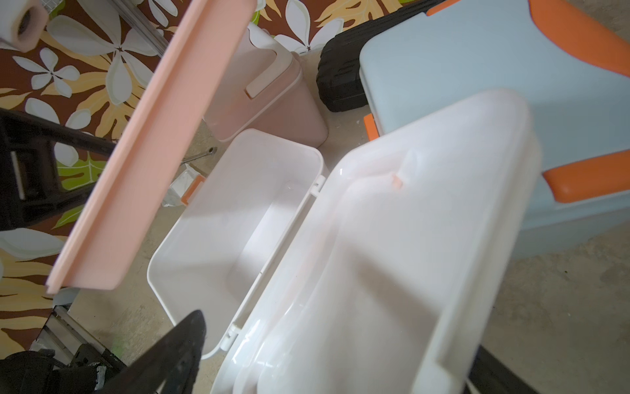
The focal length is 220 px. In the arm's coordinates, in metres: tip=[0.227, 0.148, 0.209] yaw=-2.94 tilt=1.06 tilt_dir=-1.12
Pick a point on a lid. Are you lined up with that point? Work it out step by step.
Lid: at (95, 259)
Where the gripper would land if lowered straight down: (345, 327)
Gap right in the image ≈ -0.125 m
Gap up in the image ≈ 0.031 m
Image right, in the arm's axes = (cos(yaw), sin(yaw)) = (cos(-2.94), sin(-2.94)) = (-0.980, -0.200)
Image up, in the arm's axes = (-sin(yaw), cos(yaw)) = (0.200, -0.980)
Move = gap right × image right + gap up × image up = -0.125 × (-0.980, -0.200) + 0.031 × (0.200, -0.980) = (0.129, -0.005) m
Goal = tip + move = (0.227, 0.148) + (0.129, -0.005) = (0.356, 0.143) m
Length of the move = √(0.129² + (-0.005)²) = 0.129 m
Lined up (within 0.02 m)? 0.129 ≥ 0.02, so no
